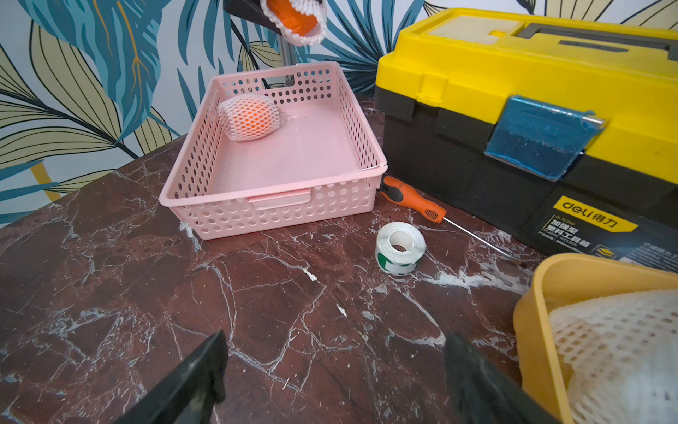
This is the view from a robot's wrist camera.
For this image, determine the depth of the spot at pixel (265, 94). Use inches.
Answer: 20.0
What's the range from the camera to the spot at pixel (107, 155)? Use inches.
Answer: 18.7
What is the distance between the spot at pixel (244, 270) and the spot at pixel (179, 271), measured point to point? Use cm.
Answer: 8.1
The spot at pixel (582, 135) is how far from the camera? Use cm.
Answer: 18.7
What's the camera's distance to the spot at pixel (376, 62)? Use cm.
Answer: 53.8
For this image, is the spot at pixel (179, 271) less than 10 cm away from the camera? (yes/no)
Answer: No
